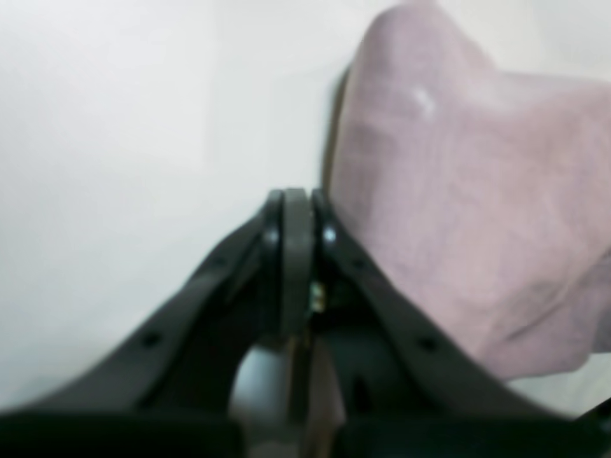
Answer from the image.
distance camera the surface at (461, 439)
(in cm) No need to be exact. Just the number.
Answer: 4
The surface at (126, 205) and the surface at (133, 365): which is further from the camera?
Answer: surface at (126, 205)
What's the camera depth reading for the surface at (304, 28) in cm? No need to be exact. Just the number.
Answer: 11
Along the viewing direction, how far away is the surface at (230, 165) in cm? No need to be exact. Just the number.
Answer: 11
